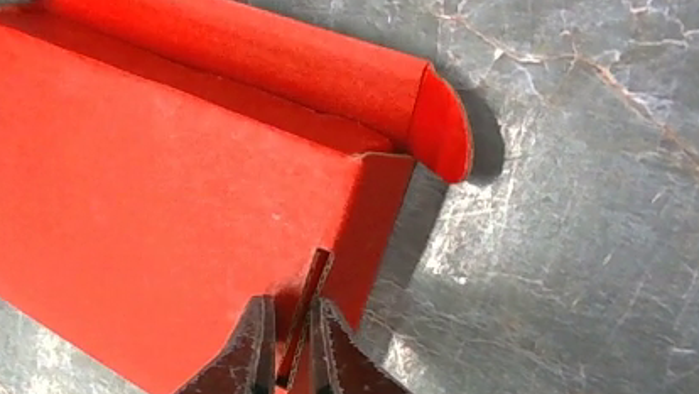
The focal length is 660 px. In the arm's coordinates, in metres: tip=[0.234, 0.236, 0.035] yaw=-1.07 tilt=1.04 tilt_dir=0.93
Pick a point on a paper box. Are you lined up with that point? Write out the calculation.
Paper box: at (137, 200)
Going straight down, the gripper lands at: (292, 315)
Error right in the image ≈ -0.042 m
Error up in the image ≈ 0.028 m
Image right, in the arm's axes = (cos(yaw), sin(yaw)) = (cos(-1.07), sin(-1.07)) = (0.480, -0.877)
Image up, in the arm's axes = (-sin(yaw), cos(yaw)) = (0.877, 0.480)
Move = error right * image right + error up * image up = -0.042 * (0.480, -0.877) + 0.028 * (0.877, 0.480) = (0.004, 0.050) m
Goal = tip + move = (0.234, 0.236) + (0.004, 0.050) = (0.238, 0.286) m
Length of the move = sqrt(0.004^2 + 0.050^2) = 0.050 m
Lined up (within 0.02 m)? 0.050 >= 0.02, so no
